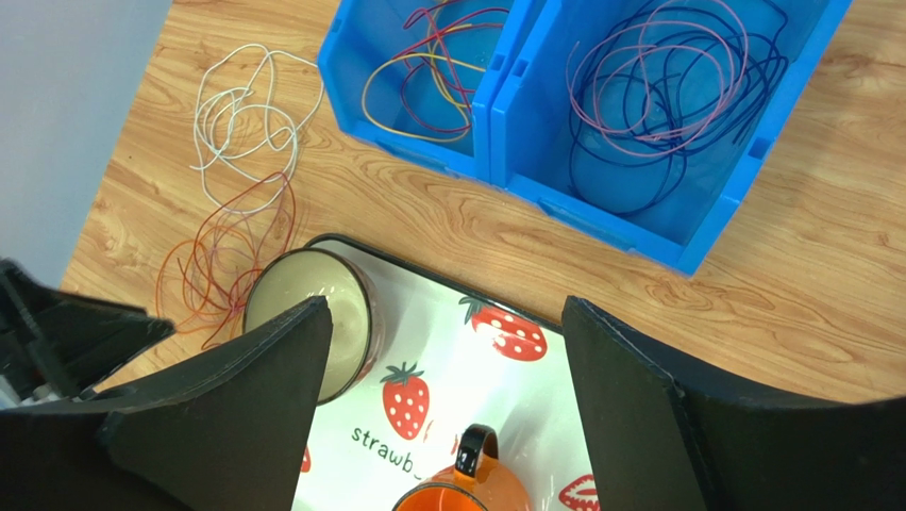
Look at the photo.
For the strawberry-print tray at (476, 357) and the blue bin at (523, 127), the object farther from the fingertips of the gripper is the strawberry-print tray.
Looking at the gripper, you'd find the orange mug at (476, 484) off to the right in this shot.
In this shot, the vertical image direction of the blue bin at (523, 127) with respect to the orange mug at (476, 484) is up.
